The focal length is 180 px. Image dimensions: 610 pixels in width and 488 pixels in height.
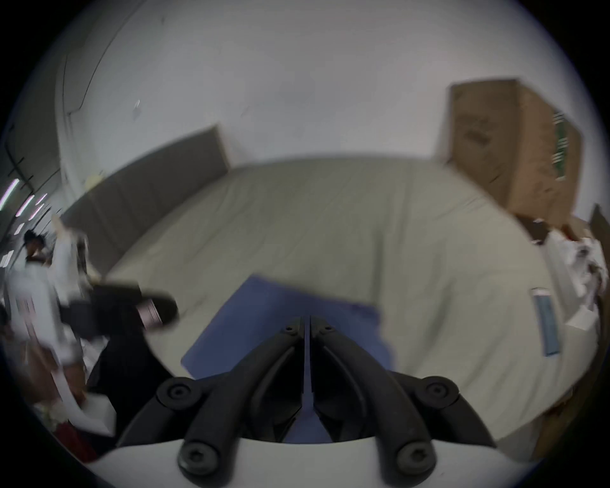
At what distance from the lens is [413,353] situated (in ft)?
0.58

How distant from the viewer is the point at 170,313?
0.429 ft

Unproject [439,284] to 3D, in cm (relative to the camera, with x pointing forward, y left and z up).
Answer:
(23.6, -21.9, -6.6)

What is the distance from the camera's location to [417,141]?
77.4 cm

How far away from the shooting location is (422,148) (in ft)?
2.57

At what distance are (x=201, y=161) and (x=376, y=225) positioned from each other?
102.2 cm

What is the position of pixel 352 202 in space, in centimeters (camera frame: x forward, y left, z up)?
(45.3, -12.4, 10.8)

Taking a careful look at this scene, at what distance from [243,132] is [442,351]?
1.44m

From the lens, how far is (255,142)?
1109 millimetres

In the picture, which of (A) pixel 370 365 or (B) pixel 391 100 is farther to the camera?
(B) pixel 391 100

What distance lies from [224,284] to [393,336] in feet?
0.98

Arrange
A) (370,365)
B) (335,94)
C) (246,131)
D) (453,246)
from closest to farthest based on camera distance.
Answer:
(370,365) < (453,246) < (335,94) < (246,131)

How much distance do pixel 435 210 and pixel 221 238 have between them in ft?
1.83

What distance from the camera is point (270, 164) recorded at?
892mm

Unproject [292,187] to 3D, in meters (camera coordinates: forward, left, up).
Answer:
(0.593, 0.043, 0.193)

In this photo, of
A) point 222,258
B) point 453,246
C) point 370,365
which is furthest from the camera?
point 222,258

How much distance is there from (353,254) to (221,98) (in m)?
1.37

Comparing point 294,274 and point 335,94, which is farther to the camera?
point 335,94

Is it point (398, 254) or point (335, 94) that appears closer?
point (398, 254)

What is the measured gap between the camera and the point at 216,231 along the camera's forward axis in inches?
18.55

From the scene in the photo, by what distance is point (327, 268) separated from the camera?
30.9cm

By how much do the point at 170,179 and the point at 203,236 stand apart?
0.56 m

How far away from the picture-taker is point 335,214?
1.401 ft
